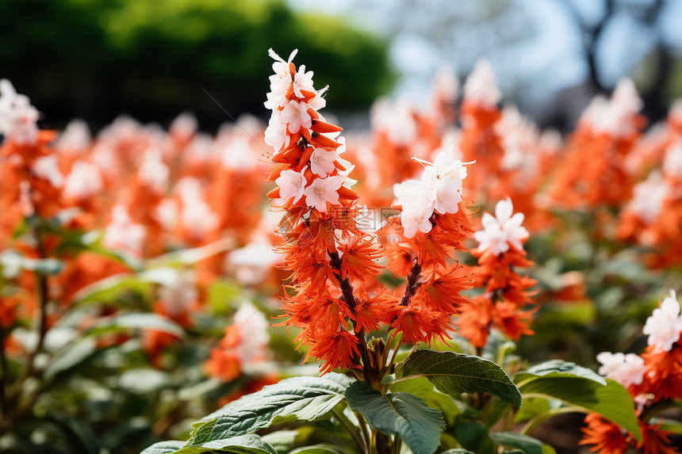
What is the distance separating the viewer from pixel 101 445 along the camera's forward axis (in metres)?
2.20

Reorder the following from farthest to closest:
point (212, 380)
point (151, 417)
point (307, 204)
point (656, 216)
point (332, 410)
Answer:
1. point (656, 216)
2. point (151, 417)
3. point (212, 380)
4. point (332, 410)
5. point (307, 204)

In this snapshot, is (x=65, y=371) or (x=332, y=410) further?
(x=65, y=371)

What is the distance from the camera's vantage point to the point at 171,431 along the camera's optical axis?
2.75 meters

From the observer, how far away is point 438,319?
3.61 ft

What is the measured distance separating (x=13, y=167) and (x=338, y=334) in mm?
1905

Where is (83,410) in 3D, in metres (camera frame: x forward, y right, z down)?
(2.88, -1.50, 1.07)

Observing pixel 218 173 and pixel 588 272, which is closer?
pixel 588 272

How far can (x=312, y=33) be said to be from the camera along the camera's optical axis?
33469 millimetres

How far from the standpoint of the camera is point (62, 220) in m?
2.34

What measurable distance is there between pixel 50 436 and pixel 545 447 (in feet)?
8.12

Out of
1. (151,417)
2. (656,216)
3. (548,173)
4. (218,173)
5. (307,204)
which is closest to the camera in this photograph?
(307,204)

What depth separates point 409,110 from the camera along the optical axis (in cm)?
348

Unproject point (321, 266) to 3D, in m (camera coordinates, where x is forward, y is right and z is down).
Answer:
(1.05, -0.04, 0.08)

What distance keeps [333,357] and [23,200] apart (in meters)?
2.00

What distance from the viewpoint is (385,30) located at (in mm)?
36781

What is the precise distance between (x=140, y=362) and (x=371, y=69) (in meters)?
35.4

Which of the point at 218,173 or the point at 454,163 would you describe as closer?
the point at 454,163

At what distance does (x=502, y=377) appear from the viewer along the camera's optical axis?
41.9 inches

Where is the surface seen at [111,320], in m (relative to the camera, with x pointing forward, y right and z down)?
(2.47, -1.14, 0.47)

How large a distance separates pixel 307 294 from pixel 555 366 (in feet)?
2.40

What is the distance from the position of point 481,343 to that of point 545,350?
9.33 ft

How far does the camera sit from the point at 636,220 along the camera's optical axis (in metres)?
3.54
